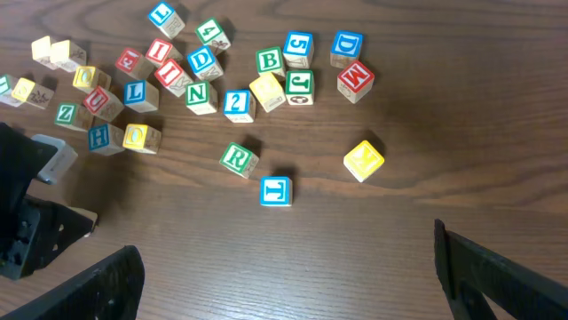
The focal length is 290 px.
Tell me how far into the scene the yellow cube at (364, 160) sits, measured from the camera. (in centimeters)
29.7 centimeters
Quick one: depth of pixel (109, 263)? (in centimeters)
7.9 centimeters
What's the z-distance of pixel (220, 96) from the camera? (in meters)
0.378 meters
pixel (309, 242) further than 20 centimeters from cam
Yes
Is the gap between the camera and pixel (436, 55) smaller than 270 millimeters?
No
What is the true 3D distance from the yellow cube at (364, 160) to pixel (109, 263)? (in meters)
0.257 meters
